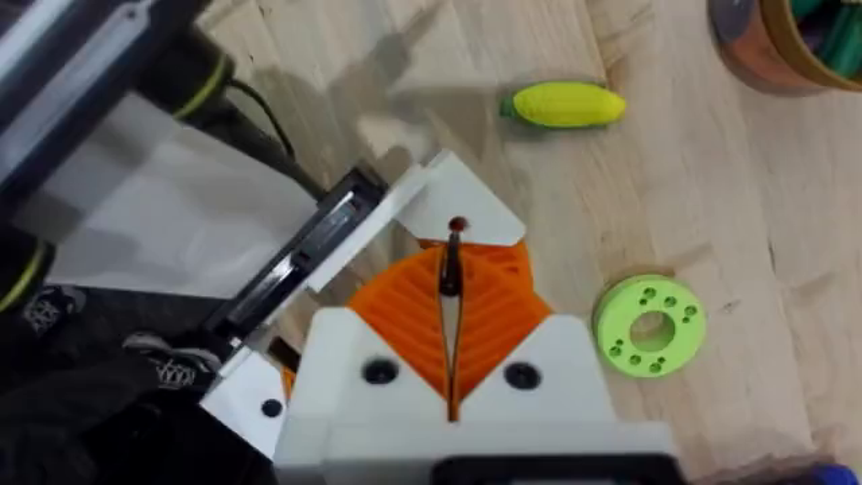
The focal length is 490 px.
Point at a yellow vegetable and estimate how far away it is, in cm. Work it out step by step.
Position in the image: (566, 103)
Edge pixels: (500, 105), (625, 105)
Apparent span = 625 - 500 = 125 px
Real span ≈ 9.0 cm
Distance from the camera = focal length × real span / apparent span = 490 × 9.0 / 125 = 35.3 cm
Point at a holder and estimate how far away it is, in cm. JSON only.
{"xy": [765, 49], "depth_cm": 29.3}
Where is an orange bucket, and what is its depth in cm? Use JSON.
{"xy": [795, 42], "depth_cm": 26.6}
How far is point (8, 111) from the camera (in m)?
0.089
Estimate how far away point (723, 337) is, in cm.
41.6
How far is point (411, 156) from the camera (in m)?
0.380
